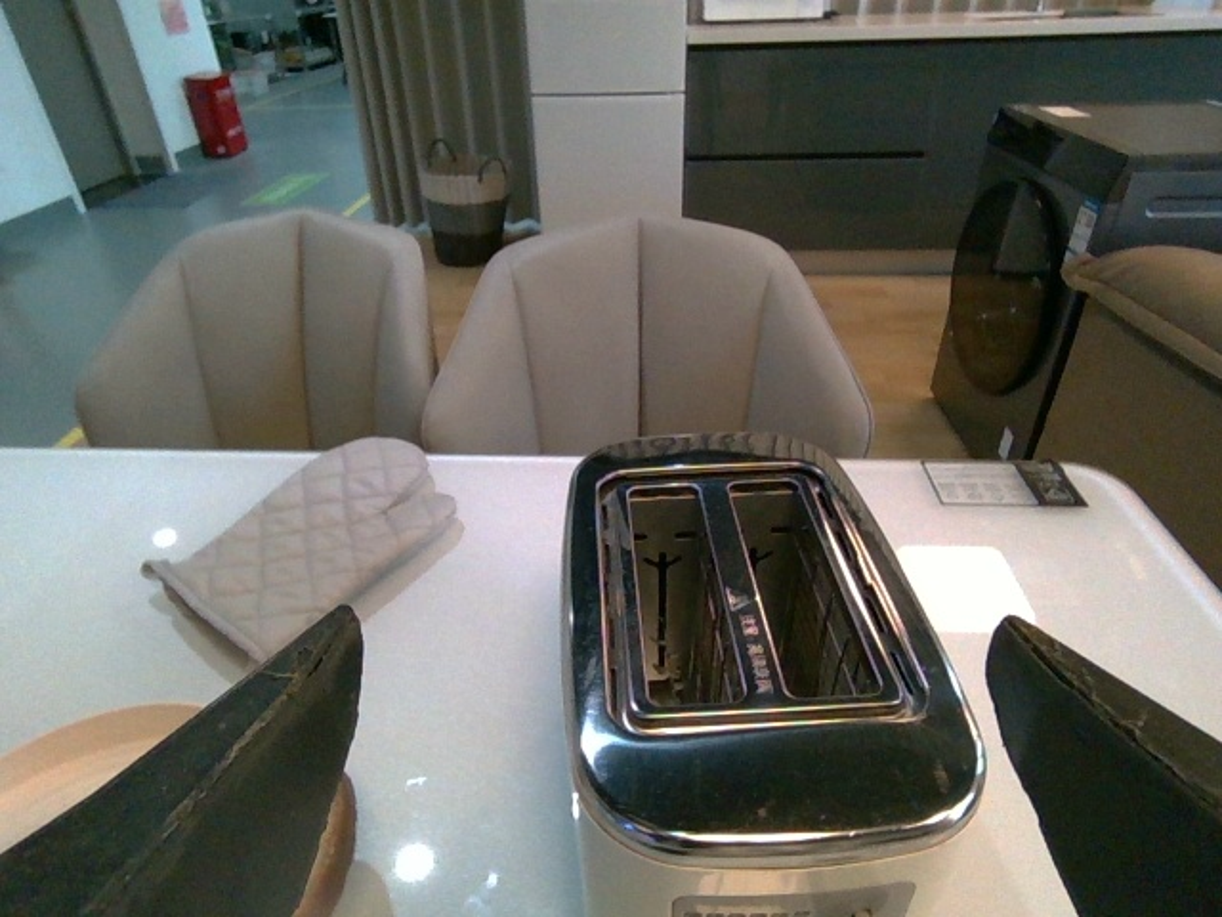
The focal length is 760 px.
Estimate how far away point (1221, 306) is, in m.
1.189
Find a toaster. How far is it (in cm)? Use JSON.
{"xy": [764, 763], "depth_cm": 26.1}
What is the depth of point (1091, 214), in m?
1.546
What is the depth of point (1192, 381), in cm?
126.8
